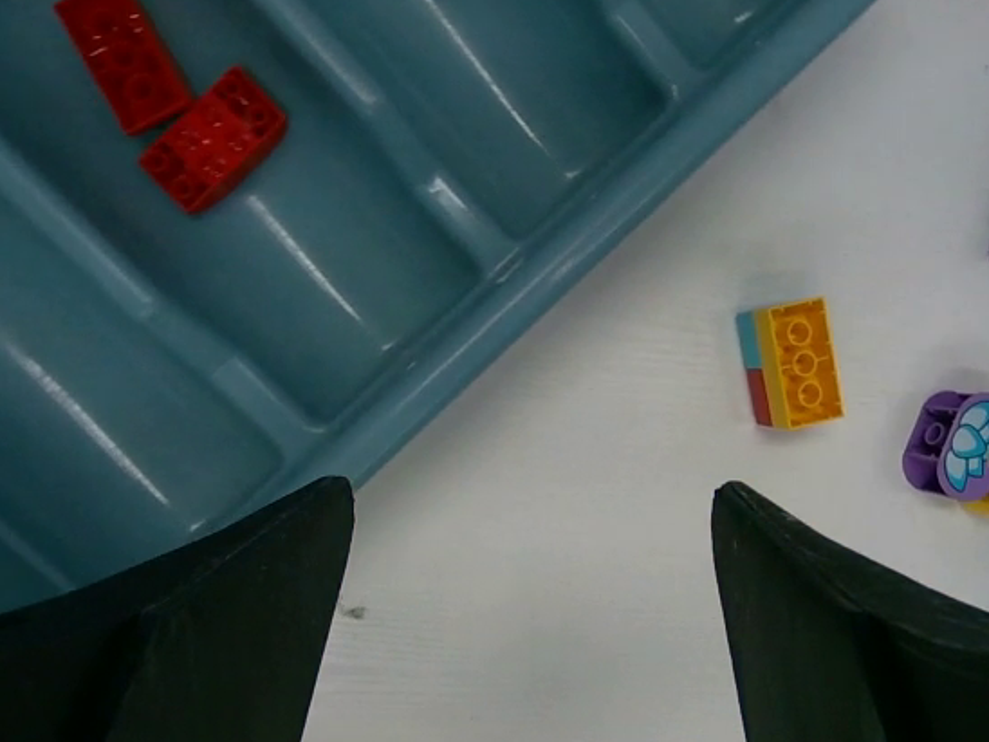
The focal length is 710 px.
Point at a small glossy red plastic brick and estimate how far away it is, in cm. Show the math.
Location: (132, 67)
Edges: (91, 73), (158, 35)
Span in pixels = sqrt((158 - 91)^2 + (73 - 35)^2) = 77 px
Real span: about 3.4 cm
Depth = focal length * real span / span in pixels = 710 * 3.4 / 77 = 31.4 cm
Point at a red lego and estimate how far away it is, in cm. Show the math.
Location: (231, 127)
Edges: (166, 191), (266, 95)
Span in pixels = sqrt((266 - 166)^2 + (191 - 95)^2) = 139 px
Real span: about 6.3 cm
Depth = focal length * real span / span in pixels = 710 * 6.3 / 139 = 32.2 cm
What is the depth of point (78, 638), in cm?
6.7
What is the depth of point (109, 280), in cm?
26.8
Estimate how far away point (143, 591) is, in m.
0.09
